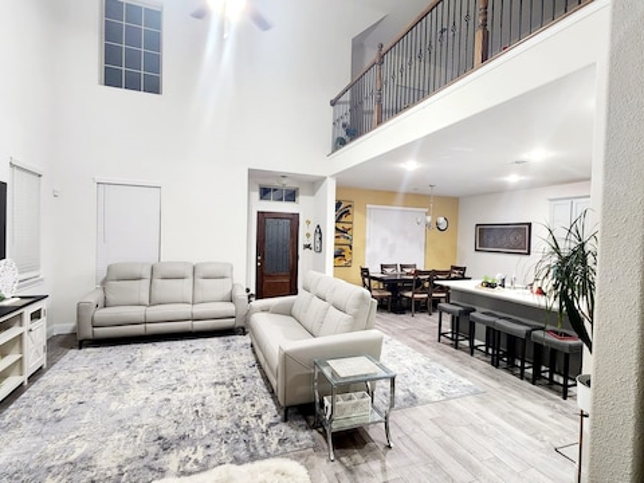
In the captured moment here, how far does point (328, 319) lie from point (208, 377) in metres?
1.30

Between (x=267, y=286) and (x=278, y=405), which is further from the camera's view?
(x=267, y=286)

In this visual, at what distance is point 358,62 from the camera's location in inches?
289

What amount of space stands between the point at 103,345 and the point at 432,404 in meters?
3.88

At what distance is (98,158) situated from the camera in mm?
5157

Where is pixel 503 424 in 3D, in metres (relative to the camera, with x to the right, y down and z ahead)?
(1.40, 1.40, 2.63)

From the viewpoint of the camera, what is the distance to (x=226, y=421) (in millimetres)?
2680

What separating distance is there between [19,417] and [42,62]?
4090mm

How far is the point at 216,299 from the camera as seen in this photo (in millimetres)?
5107

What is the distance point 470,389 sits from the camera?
10.5ft

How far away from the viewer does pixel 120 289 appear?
4817mm

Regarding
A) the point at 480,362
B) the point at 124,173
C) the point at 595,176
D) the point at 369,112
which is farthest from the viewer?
the point at 369,112

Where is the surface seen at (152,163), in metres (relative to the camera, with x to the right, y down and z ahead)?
(-2.48, -1.16, 5.40)

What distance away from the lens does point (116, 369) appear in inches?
146

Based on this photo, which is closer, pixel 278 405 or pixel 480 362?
pixel 278 405

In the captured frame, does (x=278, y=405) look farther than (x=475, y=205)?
No

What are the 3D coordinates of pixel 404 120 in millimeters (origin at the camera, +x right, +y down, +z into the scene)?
(929, -1350, 3895)

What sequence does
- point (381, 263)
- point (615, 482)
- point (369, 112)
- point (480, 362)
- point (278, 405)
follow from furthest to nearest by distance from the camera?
point (381, 263)
point (369, 112)
point (480, 362)
point (278, 405)
point (615, 482)

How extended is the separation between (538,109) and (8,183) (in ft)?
16.8

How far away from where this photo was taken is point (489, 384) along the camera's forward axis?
11.0 feet

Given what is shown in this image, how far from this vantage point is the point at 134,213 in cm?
534

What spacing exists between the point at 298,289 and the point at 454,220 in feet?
14.1

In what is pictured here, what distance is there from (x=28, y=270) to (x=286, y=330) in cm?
325
